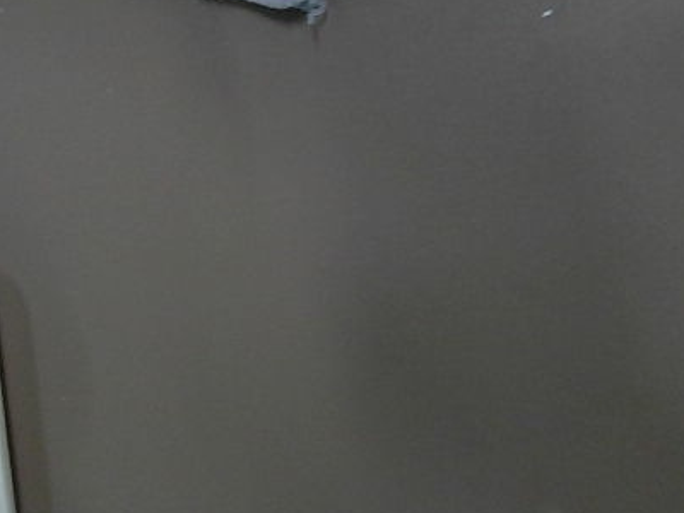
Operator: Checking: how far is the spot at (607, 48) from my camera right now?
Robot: Approximately 0.334 m
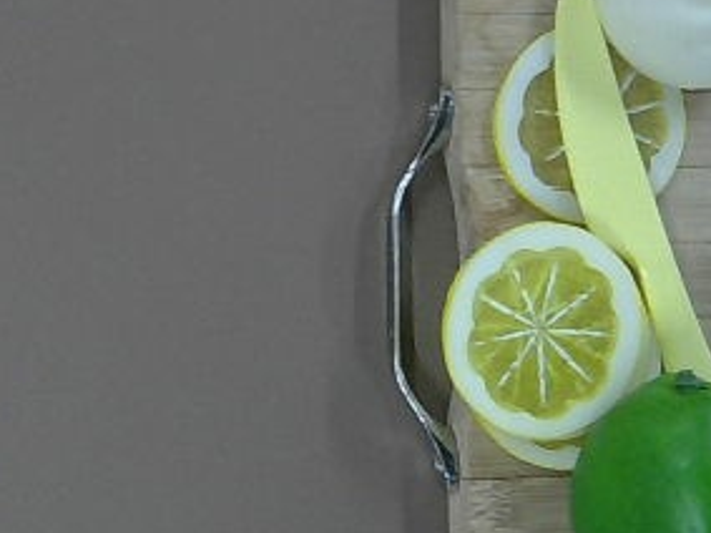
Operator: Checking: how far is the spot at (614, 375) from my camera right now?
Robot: Approximately 0.335 m
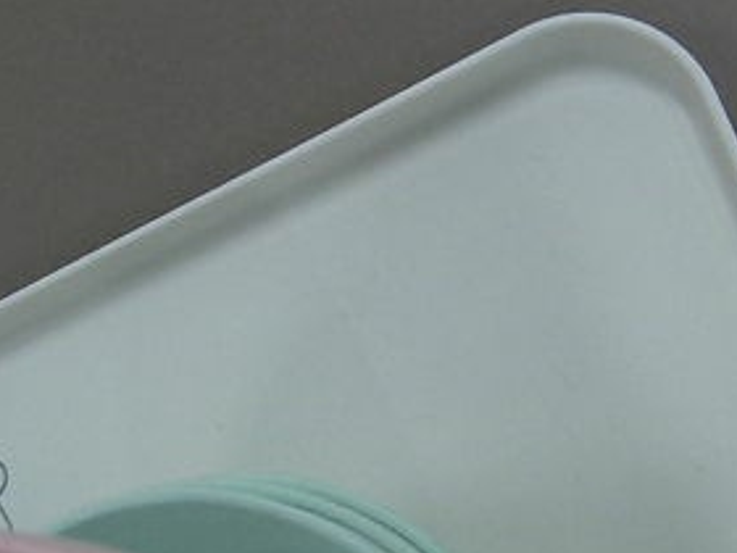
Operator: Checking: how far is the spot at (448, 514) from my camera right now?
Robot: Approximately 0.303 m
